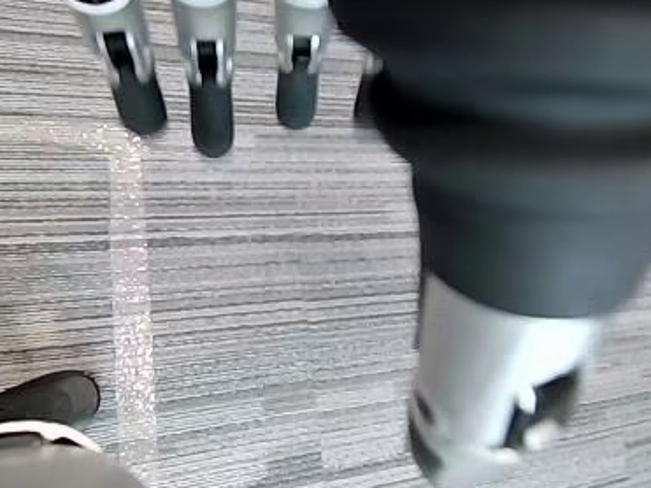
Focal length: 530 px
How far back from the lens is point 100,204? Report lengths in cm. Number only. 54.4
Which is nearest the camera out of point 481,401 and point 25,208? point 481,401
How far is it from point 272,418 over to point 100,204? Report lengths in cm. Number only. 30.3
